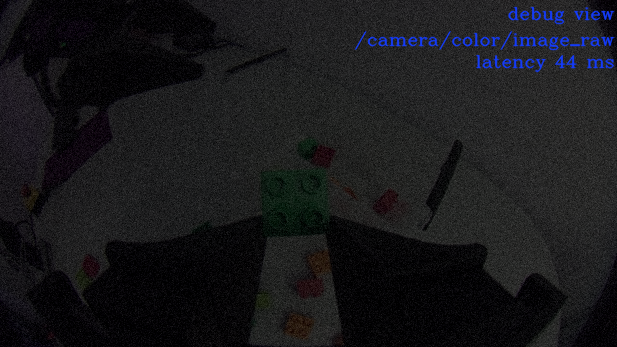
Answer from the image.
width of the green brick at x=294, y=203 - 3.0 cm
